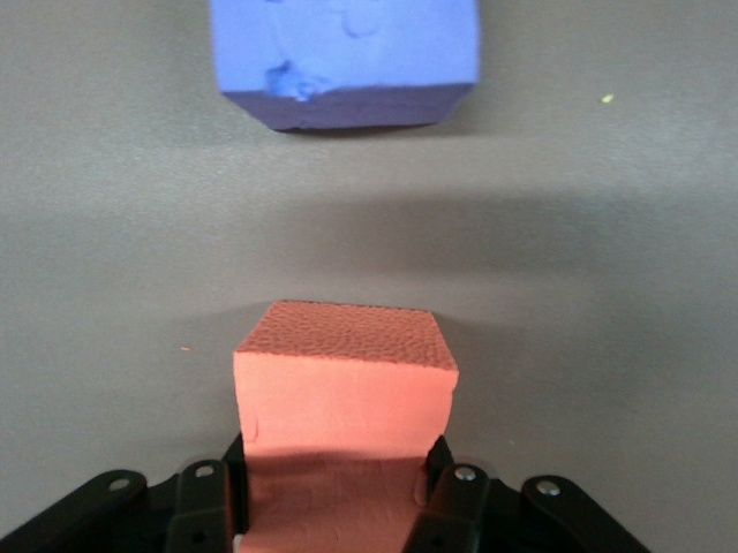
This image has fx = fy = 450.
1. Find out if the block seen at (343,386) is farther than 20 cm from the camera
No
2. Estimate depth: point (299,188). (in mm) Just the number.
164
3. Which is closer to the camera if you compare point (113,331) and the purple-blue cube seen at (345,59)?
purple-blue cube seen at (345,59)
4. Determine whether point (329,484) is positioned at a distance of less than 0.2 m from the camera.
Yes
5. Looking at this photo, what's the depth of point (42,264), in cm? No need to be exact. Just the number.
17
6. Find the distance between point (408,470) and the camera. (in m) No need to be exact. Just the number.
0.12
